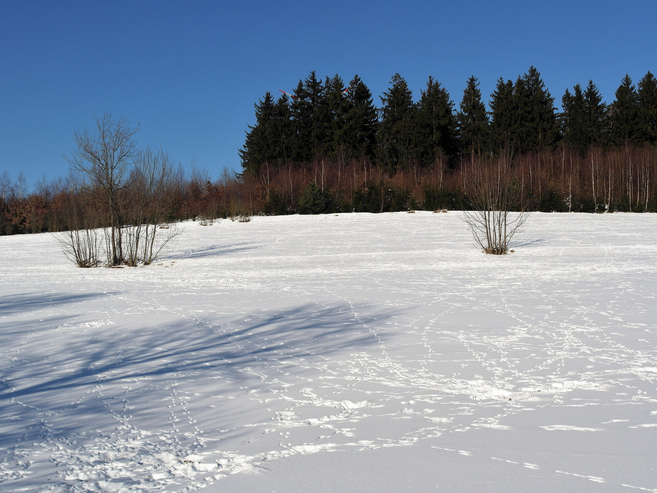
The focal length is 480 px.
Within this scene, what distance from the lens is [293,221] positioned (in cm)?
3453

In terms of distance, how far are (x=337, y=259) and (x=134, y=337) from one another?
1155cm

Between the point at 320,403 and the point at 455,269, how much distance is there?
10988 millimetres

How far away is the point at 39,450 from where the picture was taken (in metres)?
3.60

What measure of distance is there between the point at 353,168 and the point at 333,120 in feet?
25.5

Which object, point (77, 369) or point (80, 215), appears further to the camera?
point (80, 215)

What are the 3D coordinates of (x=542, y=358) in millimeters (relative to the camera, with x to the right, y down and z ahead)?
(2582, 1348, 5780)

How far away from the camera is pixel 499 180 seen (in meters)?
18.4

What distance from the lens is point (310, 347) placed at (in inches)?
257

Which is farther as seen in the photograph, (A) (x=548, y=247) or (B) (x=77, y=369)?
(A) (x=548, y=247)

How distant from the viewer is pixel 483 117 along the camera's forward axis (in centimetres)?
5140

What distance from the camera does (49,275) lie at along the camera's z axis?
50.8 feet

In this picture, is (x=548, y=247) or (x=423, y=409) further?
(x=548, y=247)

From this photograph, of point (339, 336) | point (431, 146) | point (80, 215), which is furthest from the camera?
point (431, 146)

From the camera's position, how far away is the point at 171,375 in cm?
537

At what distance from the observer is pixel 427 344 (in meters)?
6.49

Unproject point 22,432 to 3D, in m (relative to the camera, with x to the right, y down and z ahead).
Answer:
(-2.54, 1.55, 3.91)

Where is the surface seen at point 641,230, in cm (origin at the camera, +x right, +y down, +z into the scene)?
(1710, -89, 2624)

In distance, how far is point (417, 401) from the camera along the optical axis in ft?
14.9

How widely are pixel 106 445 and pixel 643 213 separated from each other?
135 feet

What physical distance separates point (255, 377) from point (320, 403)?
1051 mm

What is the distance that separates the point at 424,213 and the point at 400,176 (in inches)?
252

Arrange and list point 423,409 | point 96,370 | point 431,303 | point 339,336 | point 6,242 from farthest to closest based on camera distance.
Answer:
point 6,242 → point 431,303 → point 339,336 → point 96,370 → point 423,409
